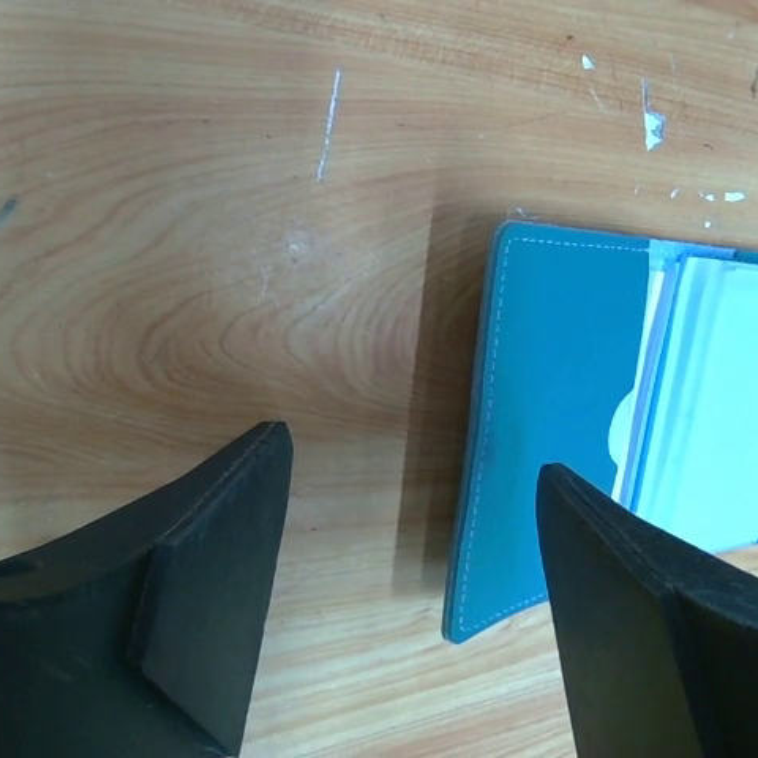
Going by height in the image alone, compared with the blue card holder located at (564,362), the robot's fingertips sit lower.
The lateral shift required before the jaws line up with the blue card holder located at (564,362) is 3.9 cm right.
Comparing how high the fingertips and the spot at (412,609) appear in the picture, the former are higher.
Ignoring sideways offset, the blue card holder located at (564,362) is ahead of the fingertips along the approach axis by 3.2 cm.
